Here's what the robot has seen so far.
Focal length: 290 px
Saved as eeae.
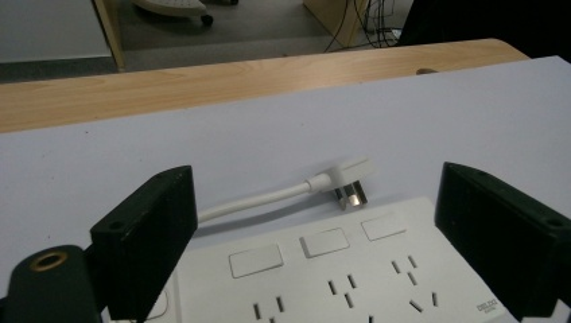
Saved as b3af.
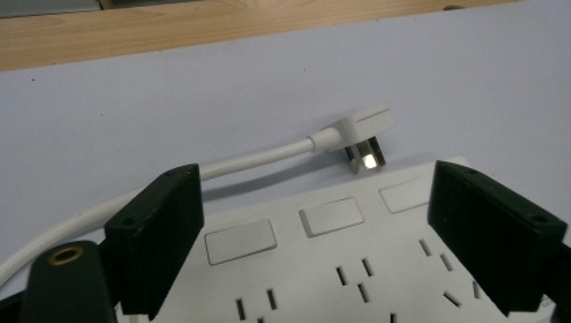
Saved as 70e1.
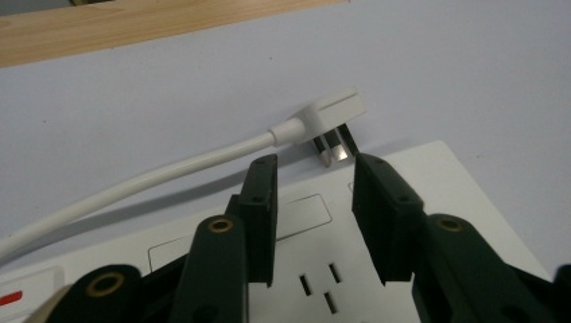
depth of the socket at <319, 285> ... 11.1 cm
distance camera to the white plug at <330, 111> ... 14.6 cm
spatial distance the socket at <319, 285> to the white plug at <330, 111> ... 8.1 cm
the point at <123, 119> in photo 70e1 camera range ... 17.4 cm
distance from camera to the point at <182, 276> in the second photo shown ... 11.8 cm
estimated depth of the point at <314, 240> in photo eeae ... 18.0 cm
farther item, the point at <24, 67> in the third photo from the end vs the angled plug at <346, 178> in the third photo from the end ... the point at <24, 67> in the third photo from the end
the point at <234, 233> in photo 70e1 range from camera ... 6.7 cm
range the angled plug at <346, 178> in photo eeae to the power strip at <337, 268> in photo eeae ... 6.4 cm
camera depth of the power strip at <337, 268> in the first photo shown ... 17.3 cm
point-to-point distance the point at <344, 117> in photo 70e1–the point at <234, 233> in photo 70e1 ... 10.0 cm
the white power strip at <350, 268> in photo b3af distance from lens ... 12.8 cm
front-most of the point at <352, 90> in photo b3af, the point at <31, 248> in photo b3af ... the point at <31, 248> in photo b3af
